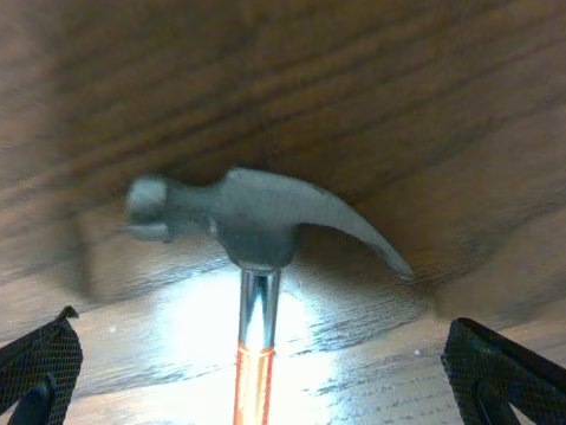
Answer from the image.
Getting the TCP in line with the small hammer takes 0.2 centimeters to the left and 3.2 centimeters up.
Relative to the camera, the small hammer sits at a depth of 9.4 centimeters.
